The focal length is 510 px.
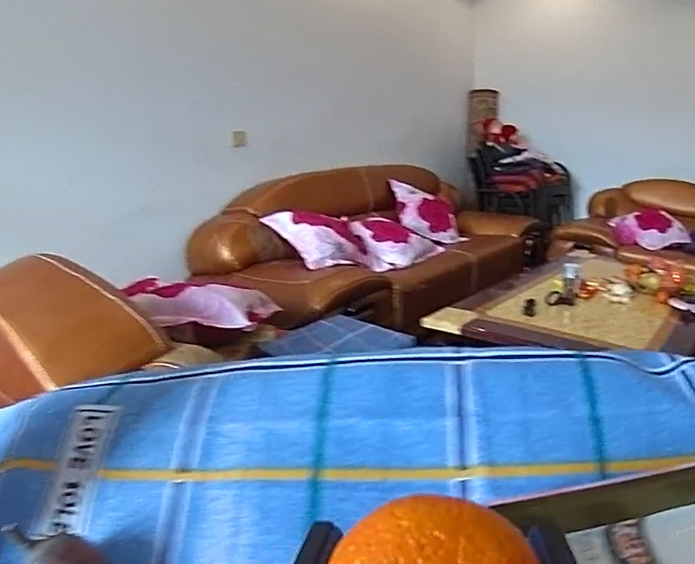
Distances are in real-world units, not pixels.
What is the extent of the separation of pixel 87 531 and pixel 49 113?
216.6 cm

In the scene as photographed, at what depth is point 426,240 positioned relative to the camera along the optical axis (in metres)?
2.651

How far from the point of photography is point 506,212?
3703 millimetres

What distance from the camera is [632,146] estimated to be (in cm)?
350.4

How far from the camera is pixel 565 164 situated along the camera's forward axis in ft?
12.766

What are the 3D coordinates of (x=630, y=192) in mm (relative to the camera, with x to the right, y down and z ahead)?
(2028, -772, 3298)

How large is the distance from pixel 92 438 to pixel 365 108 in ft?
10.718

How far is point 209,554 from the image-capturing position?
0.719ft

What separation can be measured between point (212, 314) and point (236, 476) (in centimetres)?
111.5

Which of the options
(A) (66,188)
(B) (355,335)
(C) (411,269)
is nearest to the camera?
(B) (355,335)

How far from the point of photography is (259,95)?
2665 mm

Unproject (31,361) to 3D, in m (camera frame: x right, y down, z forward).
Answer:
(-0.619, 0.108, 0.836)

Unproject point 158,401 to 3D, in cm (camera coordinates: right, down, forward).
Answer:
(-12.2, 6.9, 30.0)

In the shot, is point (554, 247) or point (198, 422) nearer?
point (198, 422)

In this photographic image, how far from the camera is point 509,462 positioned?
0.242 metres

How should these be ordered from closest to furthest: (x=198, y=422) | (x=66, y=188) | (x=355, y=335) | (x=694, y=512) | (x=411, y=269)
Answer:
(x=694, y=512)
(x=198, y=422)
(x=355, y=335)
(x=66, y=188)
(x=411, y=269)

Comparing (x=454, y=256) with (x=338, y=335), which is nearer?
(x=338, y=335)

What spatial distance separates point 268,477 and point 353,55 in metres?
3.321

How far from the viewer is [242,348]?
4.409 feet

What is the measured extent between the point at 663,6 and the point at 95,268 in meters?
4.316

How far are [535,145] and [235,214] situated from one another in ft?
9.051

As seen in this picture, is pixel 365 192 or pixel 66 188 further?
pixel 365 192

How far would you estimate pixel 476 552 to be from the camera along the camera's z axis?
77mm
